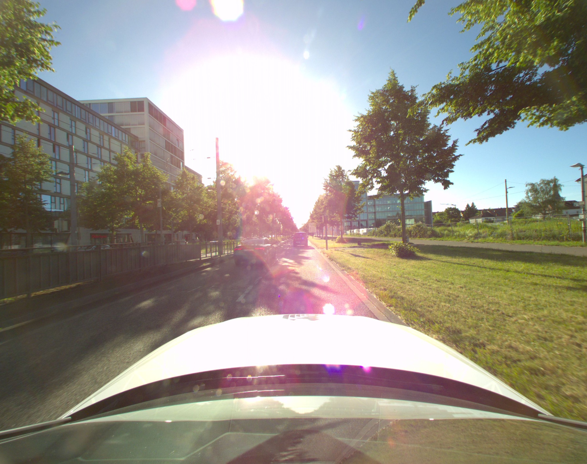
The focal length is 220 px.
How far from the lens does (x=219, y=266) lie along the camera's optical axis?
11.2m

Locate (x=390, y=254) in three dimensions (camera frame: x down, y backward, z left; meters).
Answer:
(1.54, -14.18, -6.02)

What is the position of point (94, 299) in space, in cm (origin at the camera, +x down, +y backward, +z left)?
(154, -500, 462)

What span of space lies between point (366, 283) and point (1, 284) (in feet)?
24.9

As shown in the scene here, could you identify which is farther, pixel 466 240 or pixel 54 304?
pixel 466 240

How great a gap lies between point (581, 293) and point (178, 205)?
34639mm

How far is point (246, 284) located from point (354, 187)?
2784 centimetres

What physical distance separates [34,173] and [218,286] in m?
30.3

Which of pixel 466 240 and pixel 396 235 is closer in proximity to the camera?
pixel 466 240

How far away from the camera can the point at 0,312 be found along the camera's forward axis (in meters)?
3.70

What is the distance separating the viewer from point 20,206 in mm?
22796

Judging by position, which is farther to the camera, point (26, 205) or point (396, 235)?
point (396, 235)

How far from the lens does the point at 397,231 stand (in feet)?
122

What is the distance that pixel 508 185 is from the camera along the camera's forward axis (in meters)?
36.4

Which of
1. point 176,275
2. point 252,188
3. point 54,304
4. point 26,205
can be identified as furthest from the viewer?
point 26,205

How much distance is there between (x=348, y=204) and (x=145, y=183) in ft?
84.2

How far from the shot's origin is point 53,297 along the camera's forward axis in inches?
177

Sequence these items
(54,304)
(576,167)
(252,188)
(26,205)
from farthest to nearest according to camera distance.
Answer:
(26,205), (252,188), (576,167), (54,304)

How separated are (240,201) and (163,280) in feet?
53.4

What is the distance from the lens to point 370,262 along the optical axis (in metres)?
10.5

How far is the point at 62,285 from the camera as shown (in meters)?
4.82

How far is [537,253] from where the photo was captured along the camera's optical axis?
10403 mm

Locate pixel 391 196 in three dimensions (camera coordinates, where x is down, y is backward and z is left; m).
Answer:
(-2.39, -15.53, -6.66)
